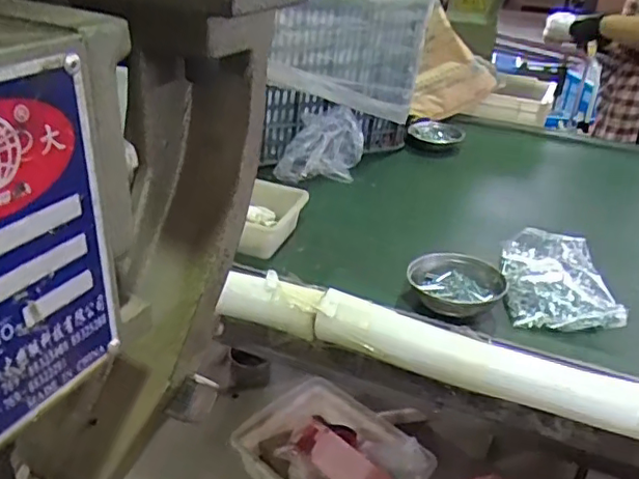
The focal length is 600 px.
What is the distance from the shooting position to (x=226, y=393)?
1996 mm

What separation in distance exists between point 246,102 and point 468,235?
122.8 cm

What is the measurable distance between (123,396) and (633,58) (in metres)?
2.335

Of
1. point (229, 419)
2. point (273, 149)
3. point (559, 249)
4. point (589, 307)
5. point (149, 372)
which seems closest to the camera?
point (149, 372)

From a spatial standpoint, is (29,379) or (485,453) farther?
(485,453)

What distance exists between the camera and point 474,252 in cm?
140.1

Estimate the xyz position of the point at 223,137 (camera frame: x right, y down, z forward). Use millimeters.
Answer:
(-41, -44, 259)

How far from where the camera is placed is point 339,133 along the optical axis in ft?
4.571

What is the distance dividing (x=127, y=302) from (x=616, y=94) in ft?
8.331

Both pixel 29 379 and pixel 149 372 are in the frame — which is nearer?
pixel 29 379

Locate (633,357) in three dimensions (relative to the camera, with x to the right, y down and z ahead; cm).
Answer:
(48.3, 18.1, 92.1)

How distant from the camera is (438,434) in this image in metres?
1.909

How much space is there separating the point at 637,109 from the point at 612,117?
0.093 metres

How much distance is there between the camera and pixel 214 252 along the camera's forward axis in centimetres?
26.3

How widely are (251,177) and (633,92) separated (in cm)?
243.2

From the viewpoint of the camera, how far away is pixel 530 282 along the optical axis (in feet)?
3.337

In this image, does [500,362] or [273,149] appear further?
[273,149]

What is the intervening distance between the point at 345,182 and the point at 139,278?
1.135m

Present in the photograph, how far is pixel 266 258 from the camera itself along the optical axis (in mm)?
1023

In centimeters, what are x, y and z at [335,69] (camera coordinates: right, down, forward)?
(3.6, -38.3, 135.1)

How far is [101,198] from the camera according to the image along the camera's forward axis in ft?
0.644

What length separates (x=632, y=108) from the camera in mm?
2373

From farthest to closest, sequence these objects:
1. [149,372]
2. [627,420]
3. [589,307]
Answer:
[589,307], [627,420], [149,372]
